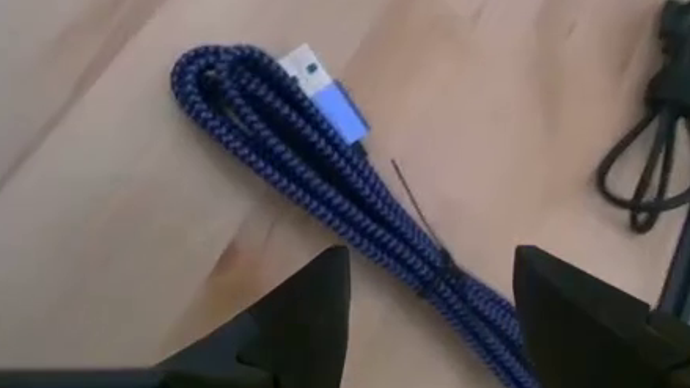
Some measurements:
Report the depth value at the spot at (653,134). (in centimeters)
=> 19.1 centimeters.
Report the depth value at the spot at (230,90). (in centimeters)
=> 12.1 centimeters.
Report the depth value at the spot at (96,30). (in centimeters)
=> 12.1 centimeters.
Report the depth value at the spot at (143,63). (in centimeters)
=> 12.4 centimeters.
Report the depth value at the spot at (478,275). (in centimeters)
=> 15.7 centimeters.
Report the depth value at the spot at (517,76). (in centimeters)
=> 16.8 centimeters.
